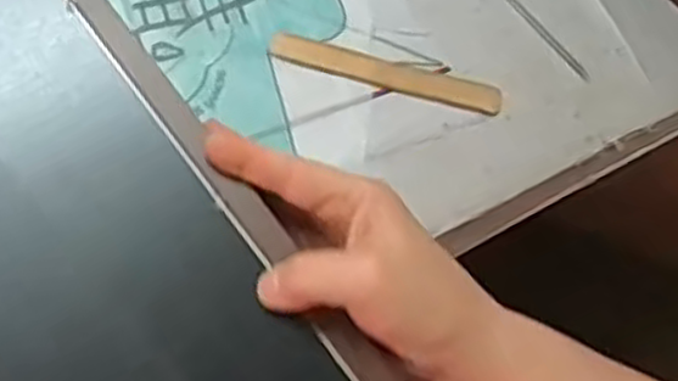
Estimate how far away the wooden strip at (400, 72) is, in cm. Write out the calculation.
Edge pixels: (268, 45), (502, 103)
Physical size ≈ 14.9 cm
Apparent size = sqrt((502 - 268)^2 + (103 - 45)^2) = 241 px
Focal length ≈ 870 px
Distance = focal length * physical size / apparent size = 870 * 14.9 / 241 = 53.8 cm
